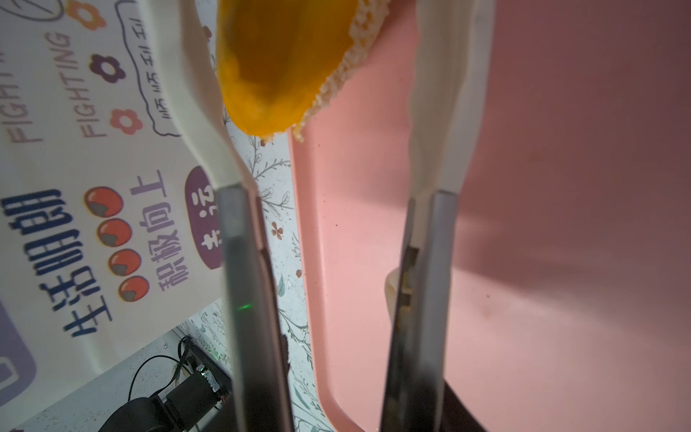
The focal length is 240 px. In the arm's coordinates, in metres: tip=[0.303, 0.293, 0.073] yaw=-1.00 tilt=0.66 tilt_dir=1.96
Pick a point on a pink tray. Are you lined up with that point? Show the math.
Pink tray: pixel (569, 351)
Where the gripper would land if lowered straight down: (393, 284)
Error right in the picture ≈ 0.073 m
Error up in the picture ≈ -0.002 m
Picture right, in the arm's axes = (cos(yaw), sin(yaw)) = (cos(-1.00), sin(-1.00)) = (0.540, -0.841)
Picture up, in the arm's axes = (-sin(yaw), cos(yaw)) = (0.841, 0.540)
Move = error right × picture right + error up × picture up = 0.073 × (0.540, -0.841) + (-0.002) × (0.841, 0.540) = (0.038, -0.062) m
New position = tip + move = (0.303, 0.293) + (0.038, -0.062) = (0.341, 0.231) m
Distance to move = √(0.038² + (-0.062)²) = 0.073 m
Lined up (within 0.02 m)? 0.073 ≥ 0.02, so no
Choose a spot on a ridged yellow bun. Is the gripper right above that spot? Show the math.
Ridged yellow bun: pixel (291, 47)
Where the gripper would land if lowered straight down: (393, 284)
Error right in the picture ≈ -0.019 m
Error up in the picture ≈ 0.098 m
Picture right, in the arm's axes = (cos(yaw), sin(yaw)) = (cos(-1.00), sin(-1.00)) = (0.540, -0.841)
Picture up, in the arm's axes = (-sin(yaw), cos(yaw)) = (0.841, 0.540)
Move = error right × picture right + error up × picture up = -0.019 × (0.540, -0.841) + 0.098 × (0.841, 0.540) = (0.072, 0.069) m
New position = tip + move = (0.303, 0.293) + (0.072, 0.069) = (0.375, 0.362) m
Distance to move = √(0.072² + 0.069²) = 0.100 m
Lined up (within 0.02 m)? 0.100 ≥ 0.02, so no
